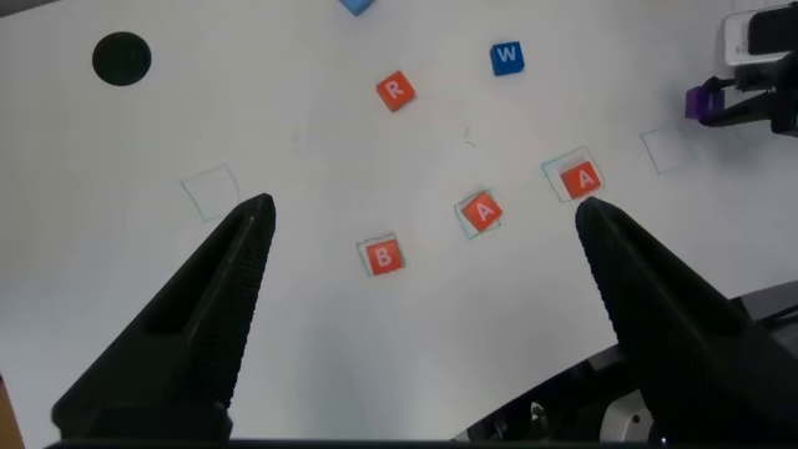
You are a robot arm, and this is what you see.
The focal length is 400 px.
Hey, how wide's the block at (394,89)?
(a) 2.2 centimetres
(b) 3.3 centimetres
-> (b)
